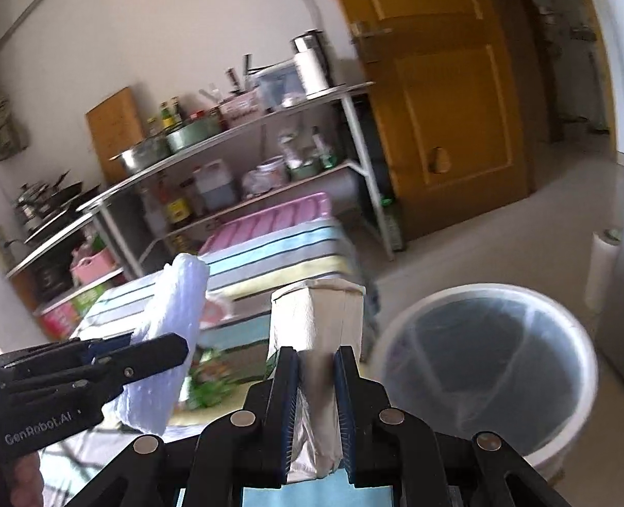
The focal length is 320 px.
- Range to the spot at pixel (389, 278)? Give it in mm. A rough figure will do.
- Approximately 1210 mm
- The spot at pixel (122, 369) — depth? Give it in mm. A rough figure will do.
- Approximately 120 mm
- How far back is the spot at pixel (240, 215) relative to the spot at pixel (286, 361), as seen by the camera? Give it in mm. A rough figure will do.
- Approximately 1326 mm
